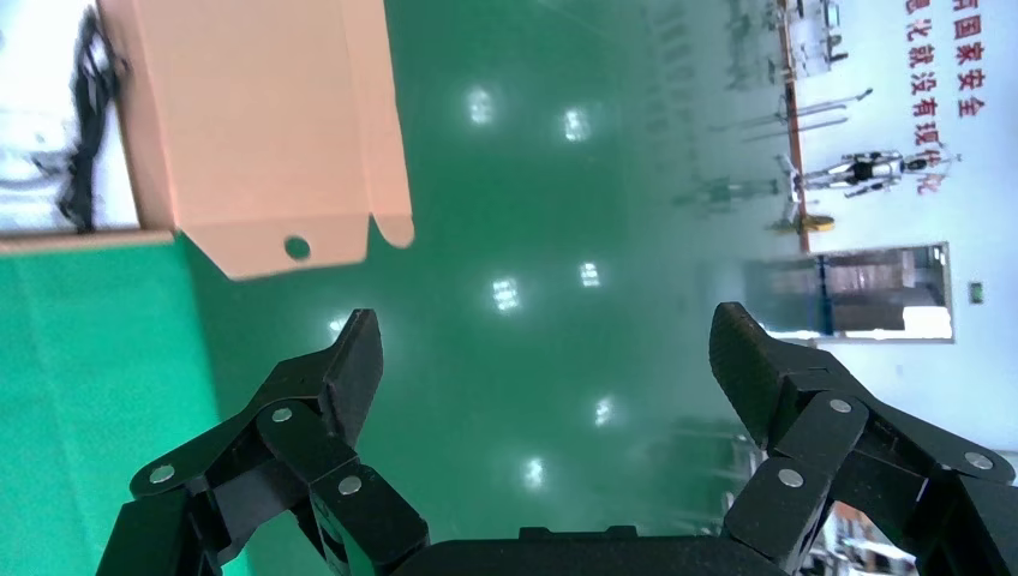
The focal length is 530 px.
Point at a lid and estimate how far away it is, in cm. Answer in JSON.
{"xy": [263, 132], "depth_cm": 45.6}
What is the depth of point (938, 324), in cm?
326.4
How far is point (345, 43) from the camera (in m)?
0.53
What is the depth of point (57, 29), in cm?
37.7
